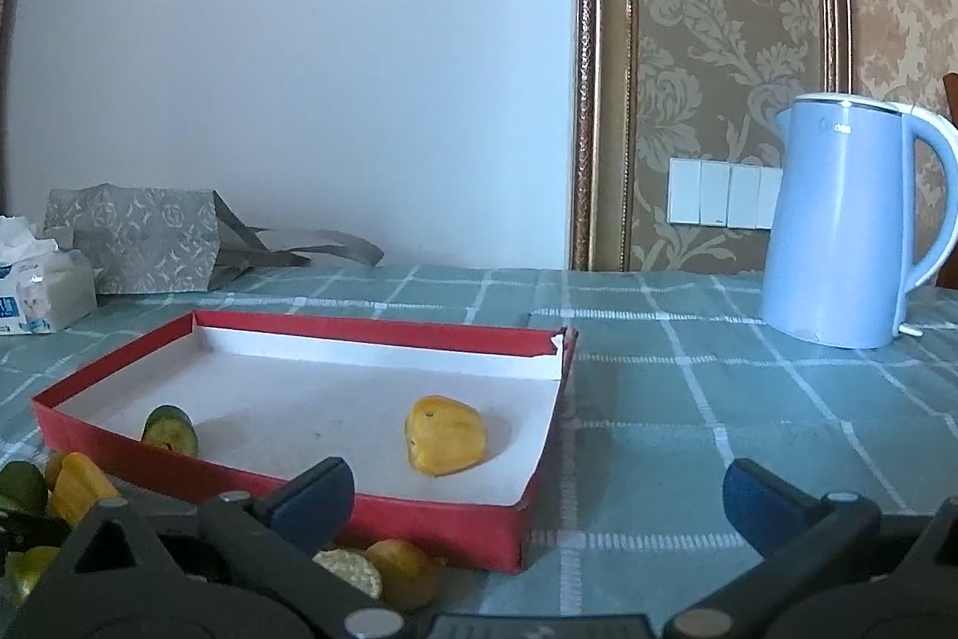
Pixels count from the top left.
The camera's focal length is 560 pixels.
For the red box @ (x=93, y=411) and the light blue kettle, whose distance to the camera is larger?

light blue kettle

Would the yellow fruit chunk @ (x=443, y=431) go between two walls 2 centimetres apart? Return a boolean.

False

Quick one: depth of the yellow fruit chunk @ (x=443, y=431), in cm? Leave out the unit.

27.7

